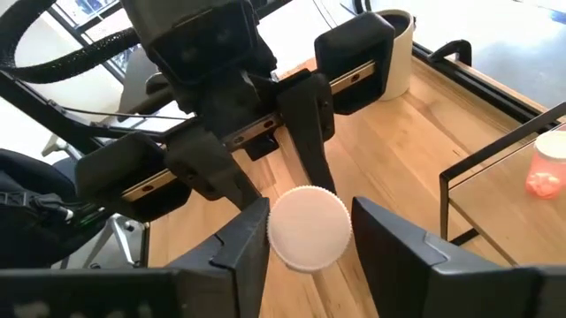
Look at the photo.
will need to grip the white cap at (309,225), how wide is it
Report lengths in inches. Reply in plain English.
The real width of the white cap at (309,225) is roughly 1 in.
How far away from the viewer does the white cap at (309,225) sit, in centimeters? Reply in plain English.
The white cap at (309,225) sits 9 cm from the camera.
